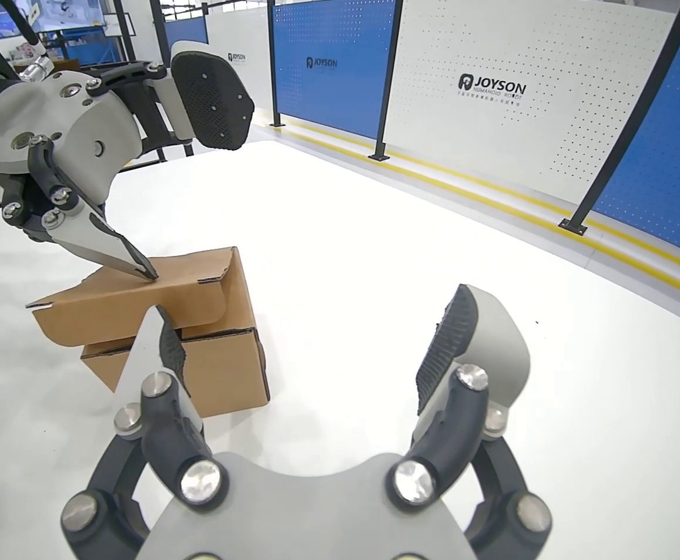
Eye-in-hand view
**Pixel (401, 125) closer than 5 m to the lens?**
Yep.

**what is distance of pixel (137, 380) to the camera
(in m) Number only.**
0.079

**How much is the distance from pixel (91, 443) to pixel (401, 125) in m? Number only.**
2.486

